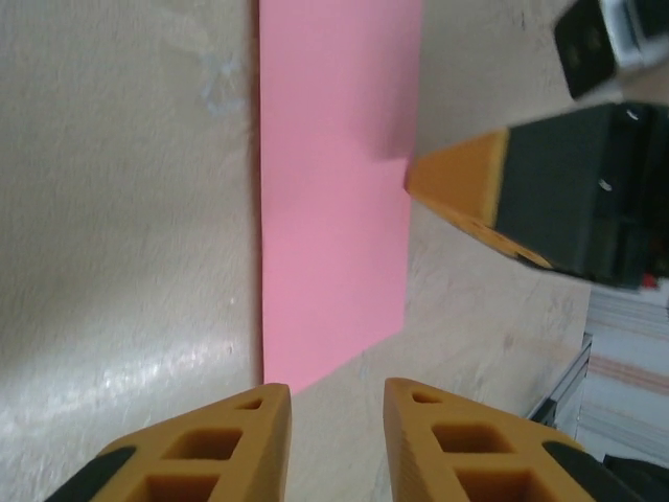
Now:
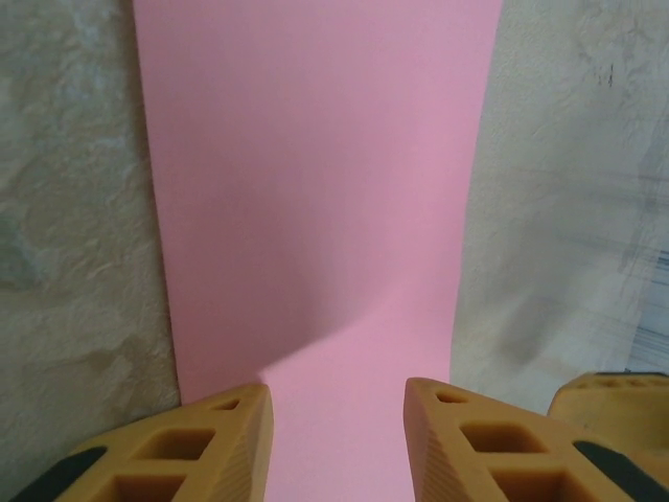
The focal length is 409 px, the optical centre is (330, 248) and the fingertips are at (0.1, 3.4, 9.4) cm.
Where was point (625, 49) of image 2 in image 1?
[532, 3]
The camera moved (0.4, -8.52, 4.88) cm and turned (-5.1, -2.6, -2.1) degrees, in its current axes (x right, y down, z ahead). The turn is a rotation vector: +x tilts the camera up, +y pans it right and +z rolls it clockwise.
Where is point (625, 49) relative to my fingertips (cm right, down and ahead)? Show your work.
Match in image 1: (532, 3)
Lens distortion: small
Corrected for the turn = (532, 3) rotated by (5.1, 2.6, 2.1) degrees = (579, -48)
Disparity in y = -48 - 49 = -97 px
Pixels from centre = -48 - 248 = -296 px
Depth = (focal length * move down - pixels from centre * move ahead) / disparity = (409 * (-8.52) - (-296) * 4.88) / (-97) = (-3484.68 - (-1444.48)) / (-97) = -2040.2 / (-97) = 21.0 cm
Right of the camera ~ 15.4 cm
Down from the camera ~ -10.3 cm
From the fingertips = (right, down, depth) - fingertips = (15.4, -10.3, 21.0) - (0.1, 3.4, 9.4) = (15.3, -13.7, 11.6) cm
Between the fingers? no
